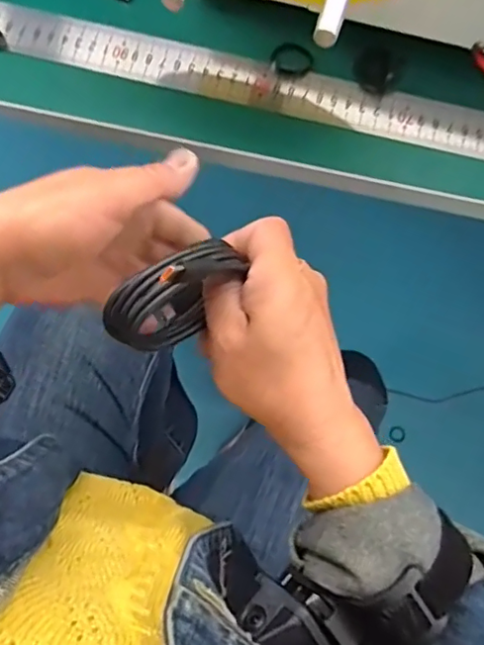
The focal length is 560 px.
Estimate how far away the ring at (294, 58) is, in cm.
38.3
